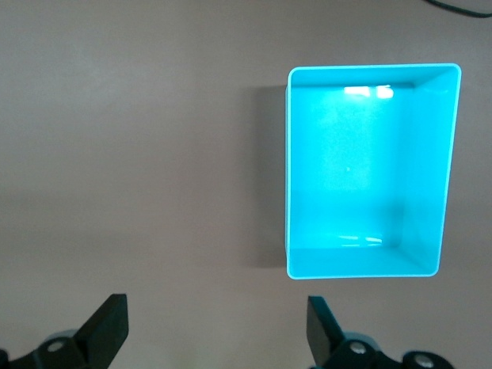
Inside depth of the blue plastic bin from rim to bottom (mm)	100
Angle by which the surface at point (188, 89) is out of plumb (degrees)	90
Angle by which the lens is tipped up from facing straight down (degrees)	10
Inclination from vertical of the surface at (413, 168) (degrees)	5
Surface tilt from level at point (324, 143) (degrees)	0
